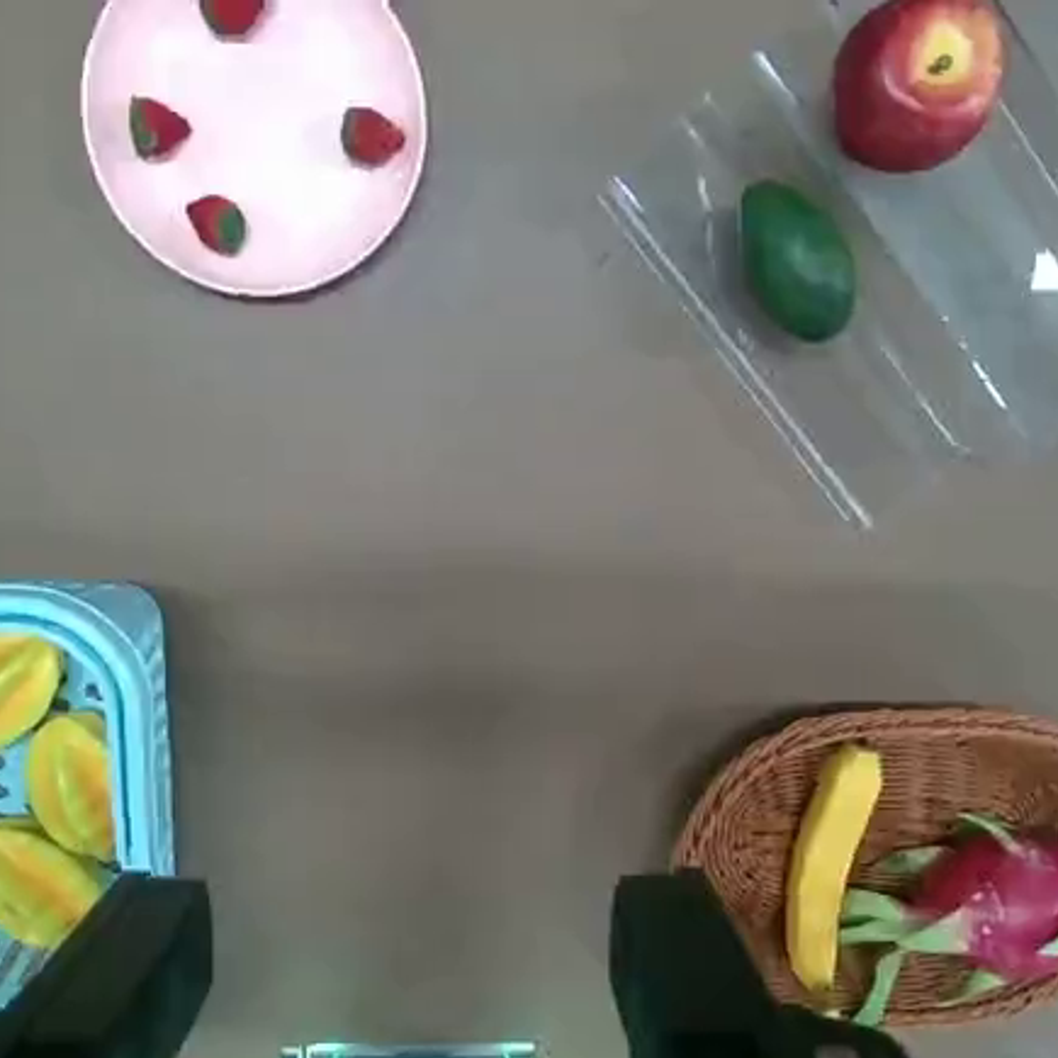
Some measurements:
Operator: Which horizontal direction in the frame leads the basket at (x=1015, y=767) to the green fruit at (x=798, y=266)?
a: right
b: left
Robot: b
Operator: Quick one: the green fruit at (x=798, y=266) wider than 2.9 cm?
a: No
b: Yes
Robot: b
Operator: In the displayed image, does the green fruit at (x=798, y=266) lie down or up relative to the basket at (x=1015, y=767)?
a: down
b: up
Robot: b
